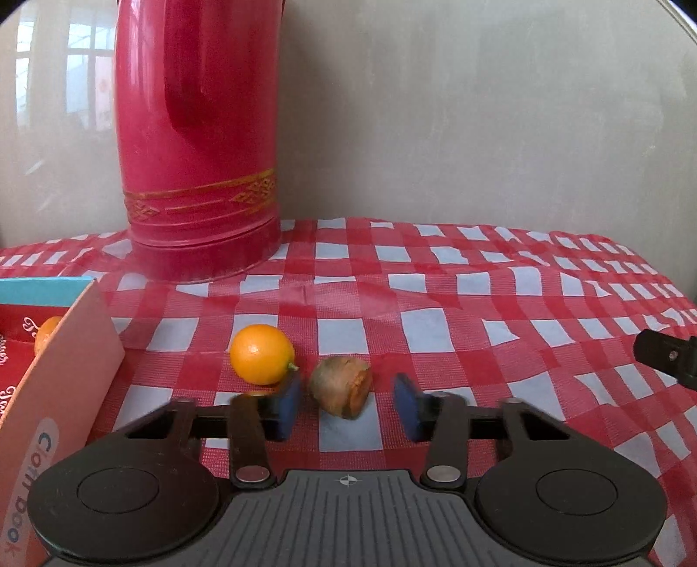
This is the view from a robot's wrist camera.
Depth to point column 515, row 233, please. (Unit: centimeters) 38.3
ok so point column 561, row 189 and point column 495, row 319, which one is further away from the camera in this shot point column 561, row 189
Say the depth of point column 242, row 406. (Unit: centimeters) 9.1
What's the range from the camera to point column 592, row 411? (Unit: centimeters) 15.0
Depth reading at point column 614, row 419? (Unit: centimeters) 14.3
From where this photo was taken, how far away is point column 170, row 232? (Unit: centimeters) 21.9
